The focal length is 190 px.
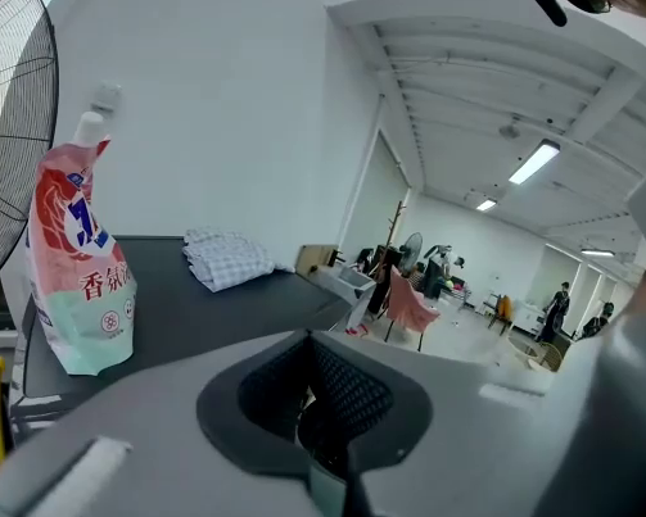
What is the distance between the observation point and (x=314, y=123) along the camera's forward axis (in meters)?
1.066

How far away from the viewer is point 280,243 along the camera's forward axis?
131.7 centimetres

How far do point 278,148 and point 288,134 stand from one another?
0.365ft

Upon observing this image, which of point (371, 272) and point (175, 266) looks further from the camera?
point (371, 272)

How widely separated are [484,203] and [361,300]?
449.9 centimetres

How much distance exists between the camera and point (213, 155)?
68.5 centimetres

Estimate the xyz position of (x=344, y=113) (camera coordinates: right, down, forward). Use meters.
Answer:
(0.190, -1.119, 1.271)

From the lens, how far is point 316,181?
1.353 metres

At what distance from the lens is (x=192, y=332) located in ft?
0.743

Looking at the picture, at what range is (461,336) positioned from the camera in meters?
3.160

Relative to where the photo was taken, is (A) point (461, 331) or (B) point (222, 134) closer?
(B) point (222, 134)

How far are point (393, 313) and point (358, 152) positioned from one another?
1.941 m

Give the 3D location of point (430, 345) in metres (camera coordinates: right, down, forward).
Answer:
(1.617, 1.322, 2.651)

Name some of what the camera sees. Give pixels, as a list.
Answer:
- detergent pouch (78, 263)

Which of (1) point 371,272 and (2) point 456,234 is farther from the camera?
(2) point 456,234

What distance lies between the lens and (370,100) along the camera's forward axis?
1.479 metres

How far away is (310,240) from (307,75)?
1195 mm

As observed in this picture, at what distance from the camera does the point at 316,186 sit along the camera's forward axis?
138.1cm
